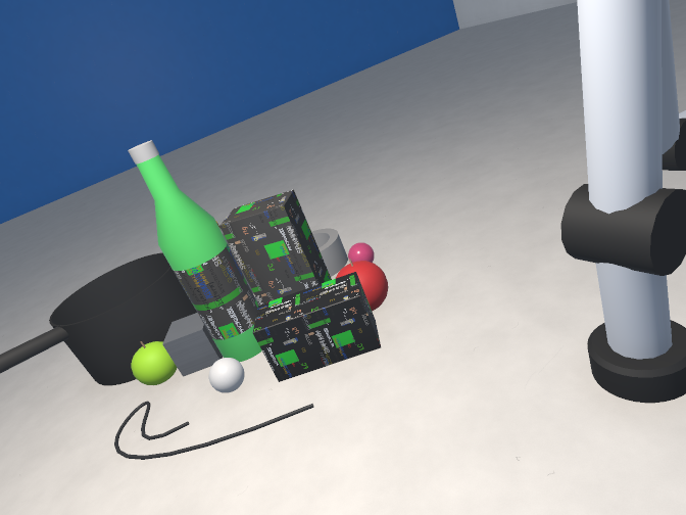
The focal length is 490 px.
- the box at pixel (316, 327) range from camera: 564mm
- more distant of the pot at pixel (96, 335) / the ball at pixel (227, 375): the pot
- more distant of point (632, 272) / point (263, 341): point (263, 341)
